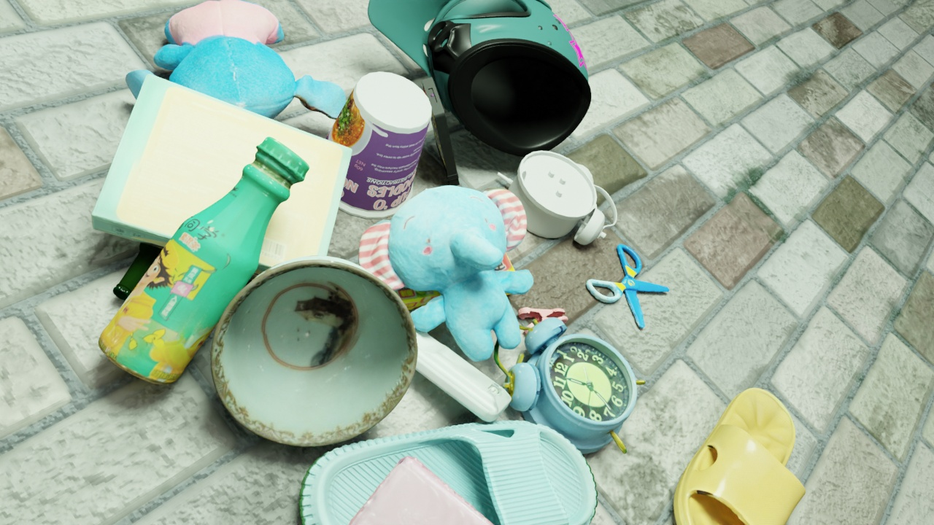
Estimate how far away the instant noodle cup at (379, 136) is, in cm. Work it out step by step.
Opposite edges: (396, 74), (354, 215)
Actual size ~ 15.9 cm
Apparent size = sqrt((396 - 354)**2 + (215 - 74)**2) = 147 px
Focal length ~ 670 px
Distance from the camera = focal length * actual size / apparent size = 670 * 15.9 / 147 = 72.5 cm
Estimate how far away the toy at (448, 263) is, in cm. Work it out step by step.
Opposite edges: (475, 189), (475, 361)
Actual size ~ 16.8 cm
Apparent size = 361 - 189 = 172 px
Distance from the camera = focal length * actual size / apparent size = 670 * 16.8 / 172 = 65.4 cm
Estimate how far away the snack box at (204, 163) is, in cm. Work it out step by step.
Opposite edges: (116, 148), (333, 230)
Actual size ~ 21.1 cm
Apparent size = sqrt((333 - 116)**2 + (230 - 148)**2) = 232 px
Distance from the camera = focal length * actual size / apparent size = 670 * 21.1 / 232 = 60.9 cm
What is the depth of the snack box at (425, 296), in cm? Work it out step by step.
Opposite edges: (402, 301), (509, 259)
Actual size ~ 12.5 cm
Apparent size = sqrt((509 - 402)**2 + (301 - 259)**2) = 115 px
Distance from the camera = focal length * actual size / apparent size = 670 * 12.5 / 115 = 72.8 cm
